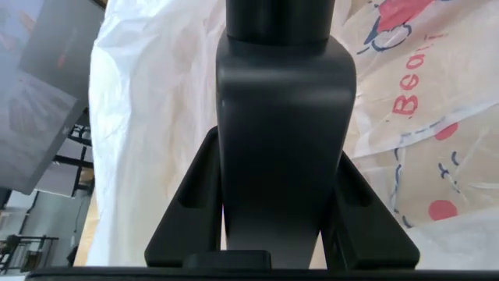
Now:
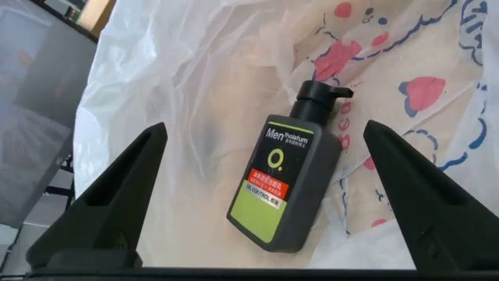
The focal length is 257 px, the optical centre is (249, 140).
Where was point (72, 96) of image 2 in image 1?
[76, 63]
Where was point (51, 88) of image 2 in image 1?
[55, 54]
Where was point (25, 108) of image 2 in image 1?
[29, 74]
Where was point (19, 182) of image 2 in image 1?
[27, 150]
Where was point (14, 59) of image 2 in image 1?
[15, 21]
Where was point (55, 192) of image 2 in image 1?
[66, 161]
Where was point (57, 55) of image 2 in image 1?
[59, 18]
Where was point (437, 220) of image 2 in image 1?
on the gripper
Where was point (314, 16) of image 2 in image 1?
out of view
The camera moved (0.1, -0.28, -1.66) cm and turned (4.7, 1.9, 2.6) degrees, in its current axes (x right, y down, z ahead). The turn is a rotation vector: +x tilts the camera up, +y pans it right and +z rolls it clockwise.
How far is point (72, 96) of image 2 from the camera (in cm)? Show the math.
In image 1: (76, 63)
Lens distortion: small
Without the rotation = (76, 63) rotated by (-4.7, -1.9, -2.6) degrees = (64, 92)
Parallax in x = 64 - 72 = -8 px, too small to triangulate
Estimated depth ≈ 39.4 cm
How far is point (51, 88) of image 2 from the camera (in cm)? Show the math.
In image 1: (55, 54)
Lens distortion: small
Without the rotation = (55, 54) rotated by (-4.7, -1.9, -2.6) degrees = (43, 84)
Parallax in x = 43 - 51 = -8 px, too small to triangulate
Estimated depth ≈ 38.3 cm
